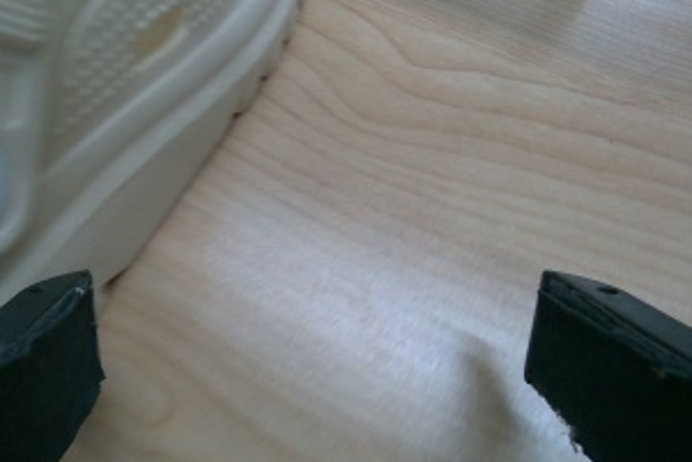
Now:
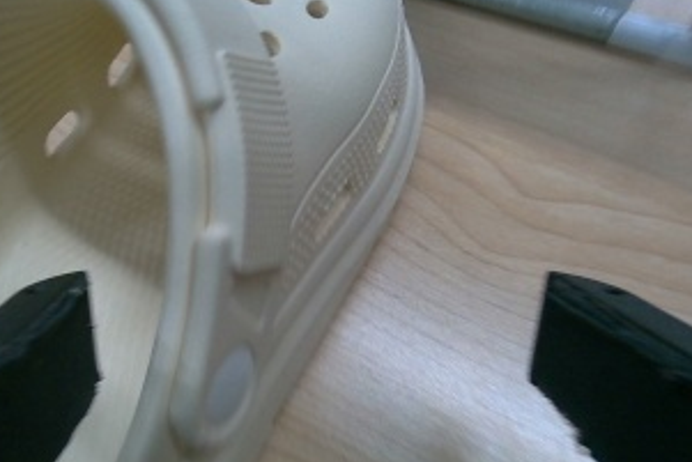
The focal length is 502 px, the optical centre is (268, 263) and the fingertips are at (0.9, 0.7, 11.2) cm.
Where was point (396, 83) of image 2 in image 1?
out of view
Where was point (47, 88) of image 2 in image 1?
out of view
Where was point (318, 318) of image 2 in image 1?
[151, 172]
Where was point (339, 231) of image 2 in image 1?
[173, 68]
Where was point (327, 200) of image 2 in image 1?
[143, 16]
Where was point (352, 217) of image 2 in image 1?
[194, 57]
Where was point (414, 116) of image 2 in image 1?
out of view
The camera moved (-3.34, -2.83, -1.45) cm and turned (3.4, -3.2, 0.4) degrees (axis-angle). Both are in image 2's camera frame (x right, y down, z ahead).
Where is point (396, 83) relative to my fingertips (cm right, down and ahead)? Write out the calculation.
Same point in image 1: out of view, so can't triangulate
Estimated depth ≈ 14.7 cm
Right of the camera = (x − centre x) × depth ÷ focal length = (396 − 268) × 14.7 ÷ 502 = 3.7 cm
Down from the camera = (y − centre y) × depth ÷ focal length = (83 − 263) × 14.7 ÷ 502 = -5.3 cm
From the fingertips = (right, down, depth) − fingertips = (3.7, -5.3, 14.7) − (0.9, 0.7, 11.2) = (2.8, -6.0, 3.5) cm
Between the fingers? no
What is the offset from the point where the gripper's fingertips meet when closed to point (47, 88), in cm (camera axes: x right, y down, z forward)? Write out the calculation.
Same point in image 1: out of view, so can't triangulate
Estimated depth ≈ 16.6 cm
Right of the camera = (x − centre x) × depth ÷ focal length = (47 − 268) × 16.6 ÷ 502 = -7.3 cm
Down from the camera = (y − centre y) × depth ÷ focal length = (88 − 263) × 16.6 ÷ 502 = -5.8 cm
From the fingertips = (right, down, depth) − fingertips = (-7.3, -5.8, 16.6) − (0.9, 0.7, 11.2) = (-8.2, -6.5, 5.4) cm
Between the fingers? no
